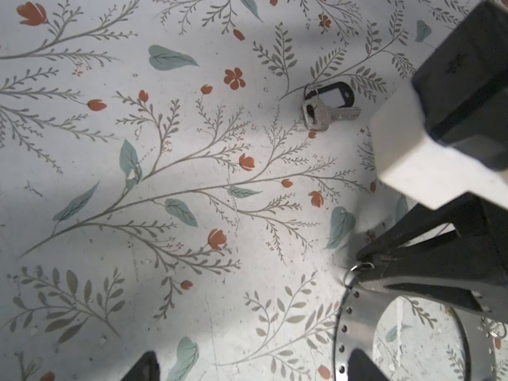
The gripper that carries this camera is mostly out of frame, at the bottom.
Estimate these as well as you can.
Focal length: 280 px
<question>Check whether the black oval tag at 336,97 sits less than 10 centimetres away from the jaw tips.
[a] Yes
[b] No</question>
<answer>[b]</answer>
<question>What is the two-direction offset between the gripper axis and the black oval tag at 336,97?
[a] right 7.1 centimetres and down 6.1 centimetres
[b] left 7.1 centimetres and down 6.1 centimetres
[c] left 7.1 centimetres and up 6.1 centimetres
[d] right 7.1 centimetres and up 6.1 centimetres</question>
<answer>[d]</answer>
